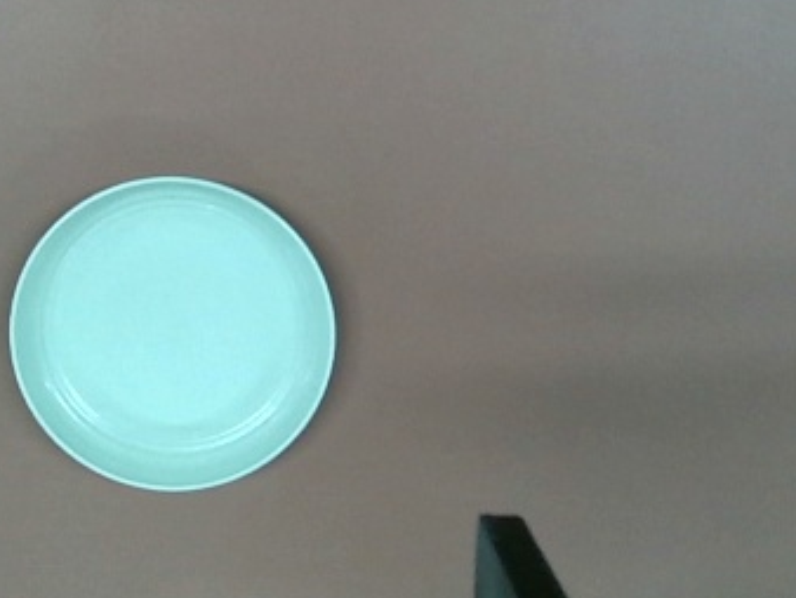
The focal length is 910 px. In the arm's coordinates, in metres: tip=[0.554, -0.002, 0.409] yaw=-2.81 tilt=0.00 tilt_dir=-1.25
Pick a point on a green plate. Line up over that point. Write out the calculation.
Green plate: pixel (170, 335)
Spot straight below the gripper: (252, 228)
Offset right in the image ≈ -0.053 m
Offset up in the image ≈ -0.067 m
Image right, in the arm's axes = (cos(yaw), sin(yaw)) = (cos(-2.81), sin(-2.81)) = (-0.946, -0.326)
Image up, in the arm's axes = (-sin(yaw), cos(yaw)) = (0.326, -0.946)
Move = offset right · image right + offset up · image up = -0.053 · (-0.946, -0.326) + (-0.067) · (0.326, -0.946) = (0.028, 0.081) m
Goal = tip + move = (0.554, -0.002) + (0.028, 0.081) = (0.582, 0.079) m
Length of the move = √(0.028² + 0.081²) = 0.086 m
Lined up already (within 0.02 m)? 0.086 ≥ 0.02, so no
